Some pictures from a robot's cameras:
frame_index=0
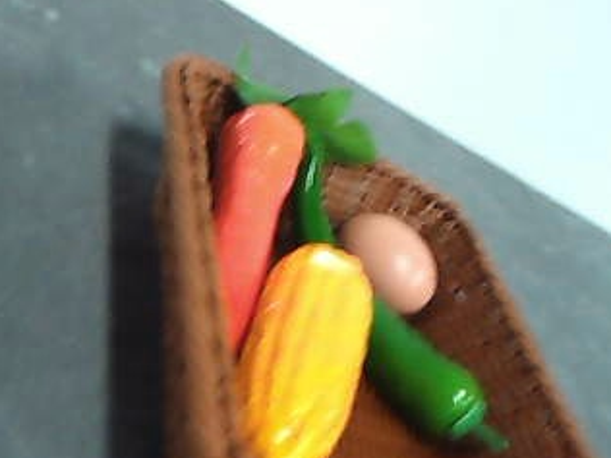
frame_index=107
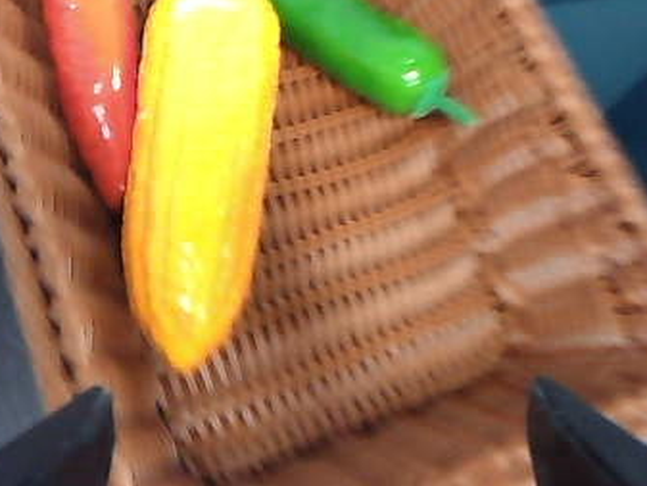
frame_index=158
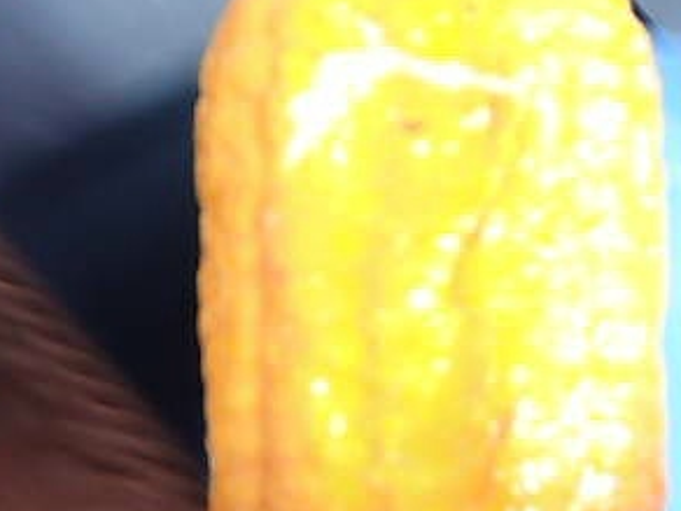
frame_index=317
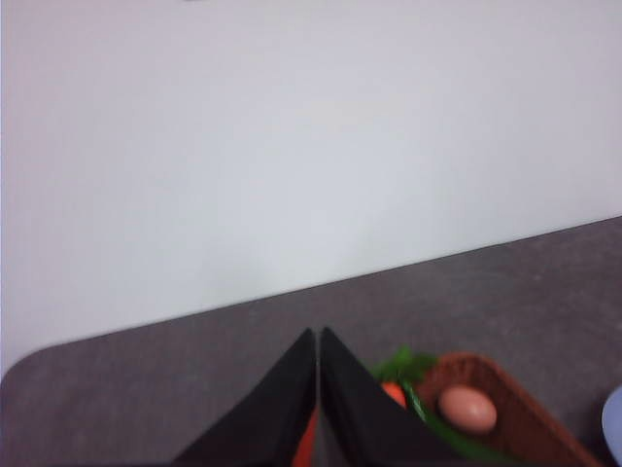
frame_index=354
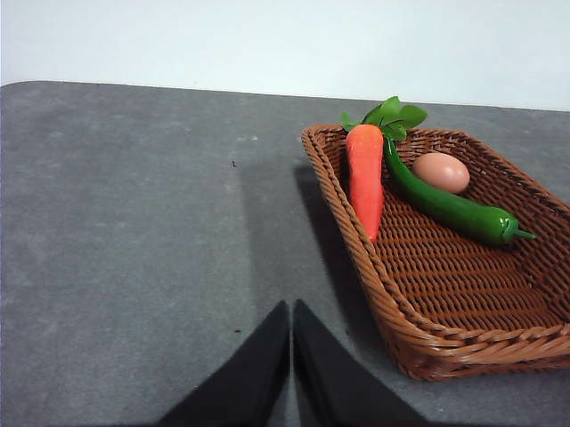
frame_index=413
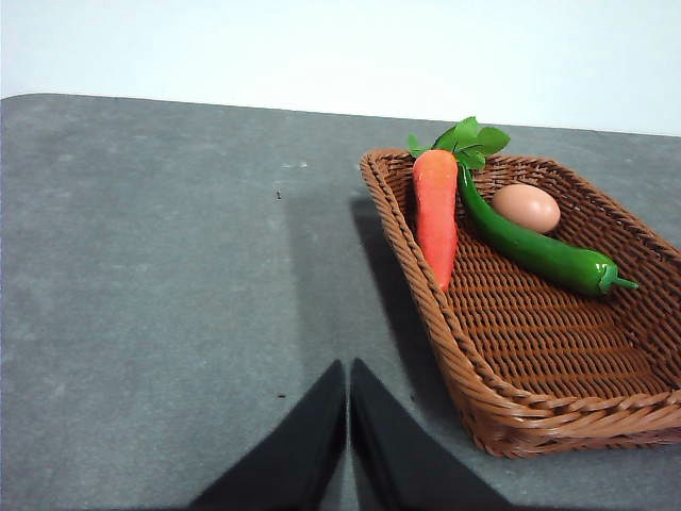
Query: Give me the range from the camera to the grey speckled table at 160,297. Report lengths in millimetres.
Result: 333 mm
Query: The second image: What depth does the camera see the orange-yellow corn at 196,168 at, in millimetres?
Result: 271 mm
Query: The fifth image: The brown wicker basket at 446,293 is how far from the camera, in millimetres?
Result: 307 mm
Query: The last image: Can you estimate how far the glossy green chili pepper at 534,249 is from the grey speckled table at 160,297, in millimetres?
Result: 277 mm
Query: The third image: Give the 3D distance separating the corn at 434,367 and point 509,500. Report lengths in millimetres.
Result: 12 mm
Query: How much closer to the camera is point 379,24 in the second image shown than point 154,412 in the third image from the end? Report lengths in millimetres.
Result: 248 mm
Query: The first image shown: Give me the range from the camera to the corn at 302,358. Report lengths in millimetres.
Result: 303 mm
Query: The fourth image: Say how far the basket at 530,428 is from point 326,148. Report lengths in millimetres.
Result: 469 mm
